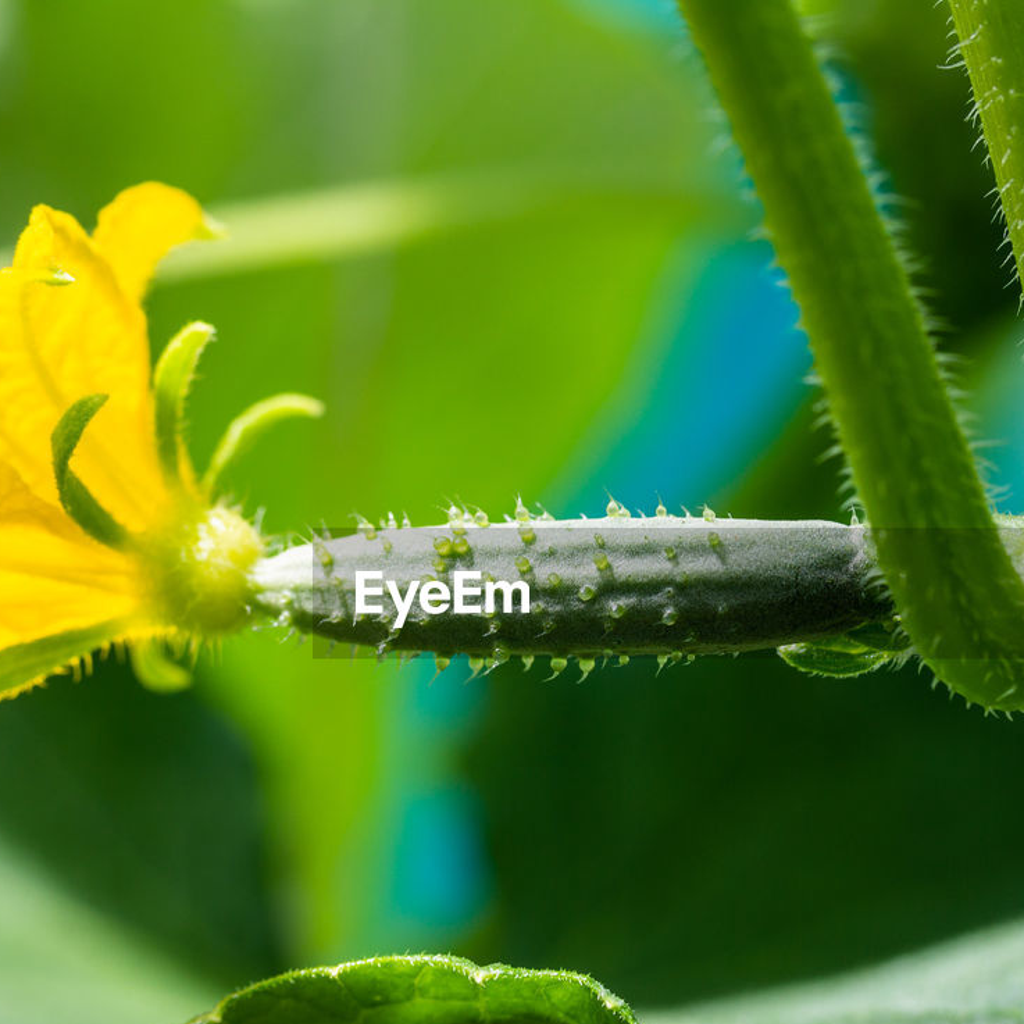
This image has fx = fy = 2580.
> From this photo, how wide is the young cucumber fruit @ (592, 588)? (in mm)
About 8 mm, judging by the image.
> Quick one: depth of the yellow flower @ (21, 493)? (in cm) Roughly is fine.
About 16 cm from the camera.
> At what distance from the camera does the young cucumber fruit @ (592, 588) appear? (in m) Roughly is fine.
I'd estimate 0.14 m.
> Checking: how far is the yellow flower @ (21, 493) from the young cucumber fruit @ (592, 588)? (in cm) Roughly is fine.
Estimated: 4 cm.
